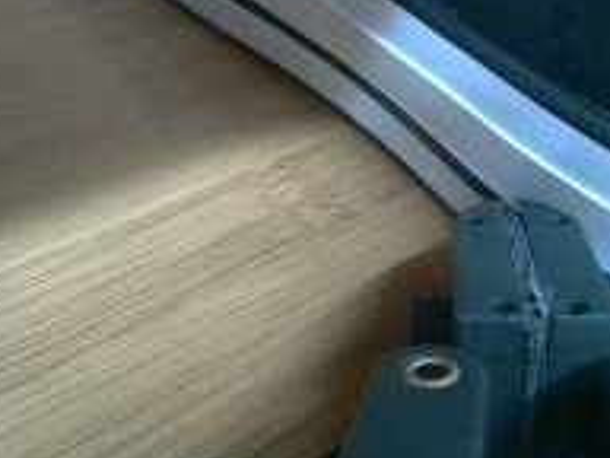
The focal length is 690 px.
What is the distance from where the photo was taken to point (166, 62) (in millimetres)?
151

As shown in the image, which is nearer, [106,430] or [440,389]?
[440,389]

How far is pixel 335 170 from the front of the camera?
13.2 cm

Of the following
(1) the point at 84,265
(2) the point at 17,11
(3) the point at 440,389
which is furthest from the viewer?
(2) the point at 17,11

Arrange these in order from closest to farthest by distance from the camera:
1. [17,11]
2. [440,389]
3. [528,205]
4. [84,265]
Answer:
[440,389], [528,205], [84,265], [17,11]

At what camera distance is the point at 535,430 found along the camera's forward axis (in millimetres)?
75

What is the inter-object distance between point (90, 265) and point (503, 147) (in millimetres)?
67

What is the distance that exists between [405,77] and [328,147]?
0.028m

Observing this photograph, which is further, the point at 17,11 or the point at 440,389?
the point at 17,11

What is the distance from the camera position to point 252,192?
12.8cm

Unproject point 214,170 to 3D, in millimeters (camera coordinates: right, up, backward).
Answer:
(-16, 11, -131)

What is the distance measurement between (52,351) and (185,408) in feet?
0.070

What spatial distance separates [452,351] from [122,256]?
65 mm

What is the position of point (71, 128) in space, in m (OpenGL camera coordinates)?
(-0.041, 0.018, -0.137)

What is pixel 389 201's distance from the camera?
127 mm

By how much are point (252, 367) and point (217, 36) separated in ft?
0.270

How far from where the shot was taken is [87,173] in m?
0.130

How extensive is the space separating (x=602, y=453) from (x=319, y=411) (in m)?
0.042

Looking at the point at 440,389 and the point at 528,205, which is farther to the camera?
the point at 528,205

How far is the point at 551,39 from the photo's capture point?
91mm

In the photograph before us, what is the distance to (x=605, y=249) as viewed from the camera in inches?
3.48

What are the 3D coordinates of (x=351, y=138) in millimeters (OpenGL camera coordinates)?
(9, 18, -138)

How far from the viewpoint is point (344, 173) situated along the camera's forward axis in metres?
0.132
